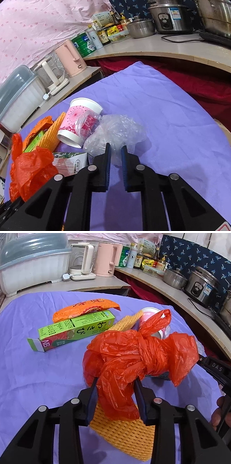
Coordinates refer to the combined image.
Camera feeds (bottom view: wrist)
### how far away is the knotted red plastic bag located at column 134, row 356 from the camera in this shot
Roughly 11.7 cm.

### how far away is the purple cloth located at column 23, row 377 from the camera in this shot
Roughly 13.4 cm.

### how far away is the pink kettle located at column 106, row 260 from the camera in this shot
Roughly 53.4 cm.

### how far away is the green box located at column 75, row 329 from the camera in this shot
Roughly 18.2 cm.

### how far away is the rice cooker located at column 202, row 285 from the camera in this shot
Roughly 49.5 cm.

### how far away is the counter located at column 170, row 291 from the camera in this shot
Roughly 54.3 cm.

